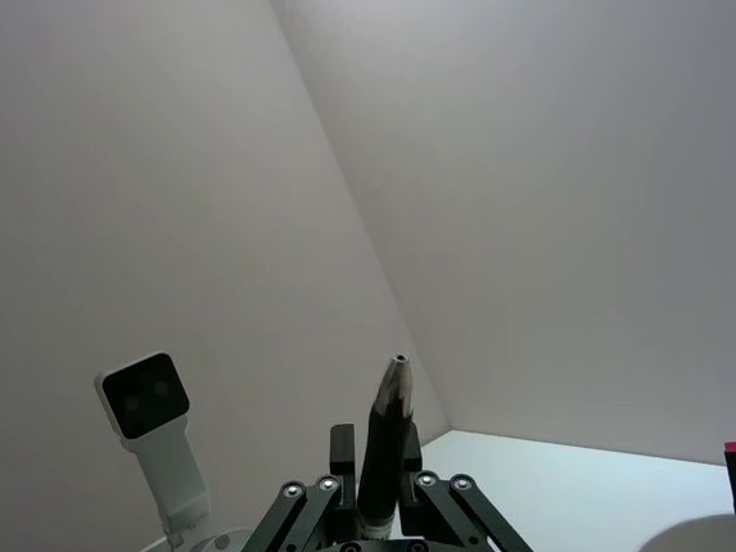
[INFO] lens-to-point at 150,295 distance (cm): 74.9
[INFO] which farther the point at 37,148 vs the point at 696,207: point at 37,148
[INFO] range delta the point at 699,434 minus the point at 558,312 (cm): -10.5
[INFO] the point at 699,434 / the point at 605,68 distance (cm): 36.2
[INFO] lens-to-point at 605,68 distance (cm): 45.2
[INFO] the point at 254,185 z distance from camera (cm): 85.2
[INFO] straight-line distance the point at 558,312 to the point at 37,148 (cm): 73.4
